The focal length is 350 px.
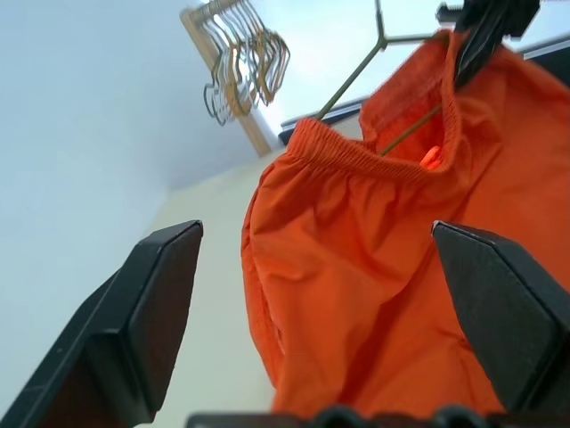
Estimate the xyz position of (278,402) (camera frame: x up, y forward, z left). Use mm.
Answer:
(-104, 191, 3)

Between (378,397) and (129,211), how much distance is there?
0.595 m

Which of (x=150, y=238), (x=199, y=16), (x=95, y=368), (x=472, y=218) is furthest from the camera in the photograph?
(x=199, y=16)

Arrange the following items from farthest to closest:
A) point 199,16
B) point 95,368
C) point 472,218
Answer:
point 199,16
point 472,218
point 95,368

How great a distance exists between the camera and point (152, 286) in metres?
0.068

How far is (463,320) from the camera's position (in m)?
0.090

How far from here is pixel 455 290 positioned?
9.4cm

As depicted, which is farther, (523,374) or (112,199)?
(112,199)

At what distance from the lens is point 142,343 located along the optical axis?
6.4 centimetres

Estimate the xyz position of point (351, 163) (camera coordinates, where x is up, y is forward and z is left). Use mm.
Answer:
(29, 200, -39)

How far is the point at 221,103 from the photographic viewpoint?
0.622 meters

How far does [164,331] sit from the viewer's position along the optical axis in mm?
73

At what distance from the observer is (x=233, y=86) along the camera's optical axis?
0.617m

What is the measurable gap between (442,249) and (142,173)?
28.79 inches

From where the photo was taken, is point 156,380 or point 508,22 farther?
point 508,22

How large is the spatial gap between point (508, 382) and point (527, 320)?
1.6 cm

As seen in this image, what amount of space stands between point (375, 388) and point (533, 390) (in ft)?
0.618

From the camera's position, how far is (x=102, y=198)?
634mm

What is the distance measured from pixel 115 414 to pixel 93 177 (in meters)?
0.655

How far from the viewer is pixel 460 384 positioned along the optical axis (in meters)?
0.204

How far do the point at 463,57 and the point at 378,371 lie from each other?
23.5cm

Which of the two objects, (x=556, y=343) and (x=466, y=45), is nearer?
(x=556, y=343)

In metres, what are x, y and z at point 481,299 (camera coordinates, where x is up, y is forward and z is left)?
(-0.020, 0.081, -0.047)
